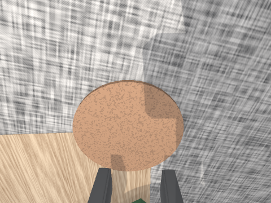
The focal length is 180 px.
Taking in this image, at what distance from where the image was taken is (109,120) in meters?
0.141

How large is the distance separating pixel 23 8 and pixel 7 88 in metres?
0.058

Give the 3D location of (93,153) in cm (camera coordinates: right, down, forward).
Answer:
(-3.6, 4.5, 15.7)

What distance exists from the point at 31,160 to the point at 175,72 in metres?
0.147

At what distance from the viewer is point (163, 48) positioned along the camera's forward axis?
0.393ft

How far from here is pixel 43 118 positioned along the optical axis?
0.144m

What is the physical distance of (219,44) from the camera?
0.390 ft

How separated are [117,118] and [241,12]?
108 mm

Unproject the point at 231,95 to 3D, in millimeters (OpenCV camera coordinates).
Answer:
(73, -5, 137)

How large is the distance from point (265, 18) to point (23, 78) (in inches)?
6.43

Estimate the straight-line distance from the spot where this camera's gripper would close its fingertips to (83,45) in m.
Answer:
0.098

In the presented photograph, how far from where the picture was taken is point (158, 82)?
0.131 m

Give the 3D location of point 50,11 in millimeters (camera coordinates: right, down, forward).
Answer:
(-50, -54, 108)

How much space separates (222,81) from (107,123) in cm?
9.2

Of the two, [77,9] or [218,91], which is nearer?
[77,9]

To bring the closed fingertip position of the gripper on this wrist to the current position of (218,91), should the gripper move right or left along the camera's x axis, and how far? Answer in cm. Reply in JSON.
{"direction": "right", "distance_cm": 6.1}

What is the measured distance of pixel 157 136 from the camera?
0.489ft

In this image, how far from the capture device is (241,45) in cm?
12.0

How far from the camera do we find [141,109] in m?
0.136

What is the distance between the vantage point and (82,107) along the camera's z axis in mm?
135

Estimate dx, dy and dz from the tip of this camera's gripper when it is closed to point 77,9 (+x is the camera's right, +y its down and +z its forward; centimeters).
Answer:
(-3.5, -11.0, -2.1)

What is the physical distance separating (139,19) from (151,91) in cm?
4.8
